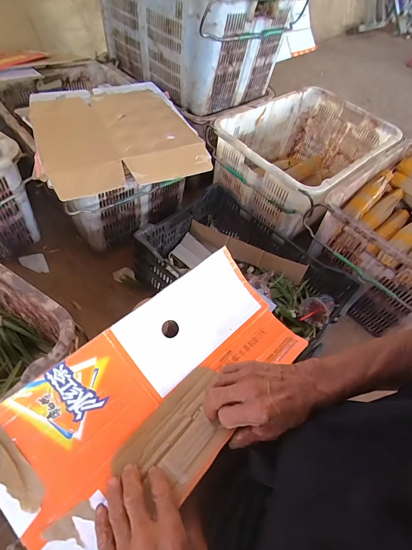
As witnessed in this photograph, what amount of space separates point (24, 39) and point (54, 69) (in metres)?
0.466

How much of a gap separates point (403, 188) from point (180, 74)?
34.99 inches

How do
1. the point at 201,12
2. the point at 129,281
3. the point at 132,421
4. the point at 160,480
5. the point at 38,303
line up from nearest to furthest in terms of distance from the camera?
the point at 160,480
the point at 132,421
the point at 38,303
the point at 201,12
the point at 129,281

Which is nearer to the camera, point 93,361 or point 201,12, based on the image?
point 93,361

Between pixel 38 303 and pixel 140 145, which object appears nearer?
pixel 38 303

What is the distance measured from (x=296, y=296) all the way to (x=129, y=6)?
3.434ft

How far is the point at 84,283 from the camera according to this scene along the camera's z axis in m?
1.018

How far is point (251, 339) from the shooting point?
46.5 cm

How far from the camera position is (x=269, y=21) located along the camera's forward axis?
3.385 ft

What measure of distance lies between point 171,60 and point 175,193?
0.423 meters

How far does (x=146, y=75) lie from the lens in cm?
109.7

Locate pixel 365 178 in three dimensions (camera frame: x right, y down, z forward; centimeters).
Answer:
(53.1, -32.1, 97.7)

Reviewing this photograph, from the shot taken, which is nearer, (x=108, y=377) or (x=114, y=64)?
(x=108, y=377)

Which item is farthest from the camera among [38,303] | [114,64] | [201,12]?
[114,64]

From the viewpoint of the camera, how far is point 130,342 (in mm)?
412

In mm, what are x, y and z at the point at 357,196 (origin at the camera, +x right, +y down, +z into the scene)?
(507, -264, 986)

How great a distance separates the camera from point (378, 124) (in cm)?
122.8

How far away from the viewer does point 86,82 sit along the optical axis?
1.143 m

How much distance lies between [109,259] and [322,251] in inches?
29.10

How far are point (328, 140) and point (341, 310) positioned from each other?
103.0 centimetres

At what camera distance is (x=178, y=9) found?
2.600 ft

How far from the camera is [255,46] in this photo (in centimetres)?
103.3

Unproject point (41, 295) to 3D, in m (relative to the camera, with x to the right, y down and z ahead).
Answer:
(-0.311, 0.038, 0.555)
